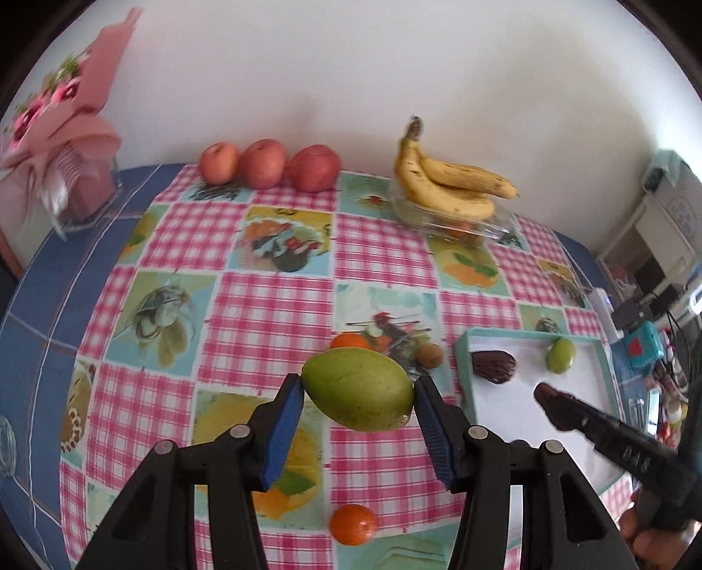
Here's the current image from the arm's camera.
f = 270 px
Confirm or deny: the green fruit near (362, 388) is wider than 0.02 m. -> yes
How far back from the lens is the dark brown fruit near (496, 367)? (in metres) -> 0.241 m
